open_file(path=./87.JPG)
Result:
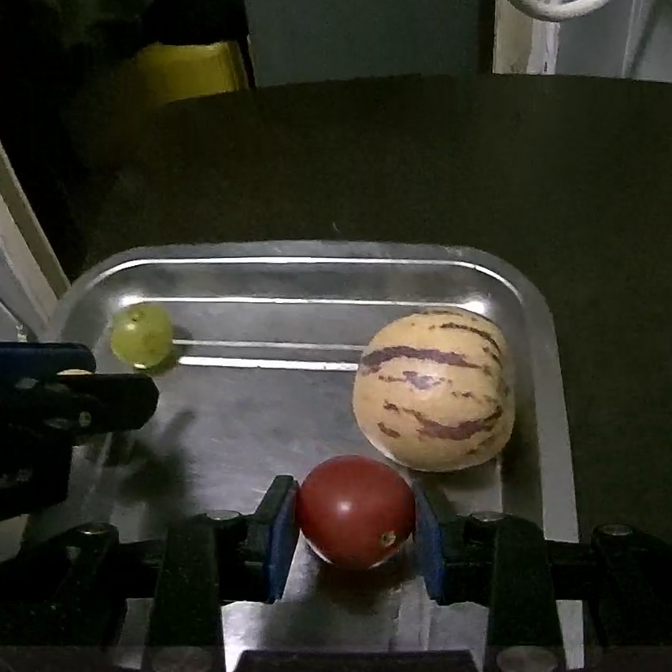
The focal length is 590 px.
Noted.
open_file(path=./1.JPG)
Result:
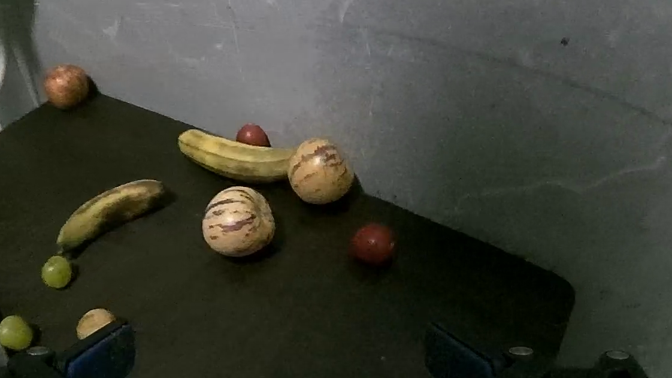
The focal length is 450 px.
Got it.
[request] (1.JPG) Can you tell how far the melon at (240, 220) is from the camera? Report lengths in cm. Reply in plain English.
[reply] Looks like 30.3 cm.
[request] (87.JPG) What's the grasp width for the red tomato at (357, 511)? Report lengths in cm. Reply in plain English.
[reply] Looks like 2.8 cm.
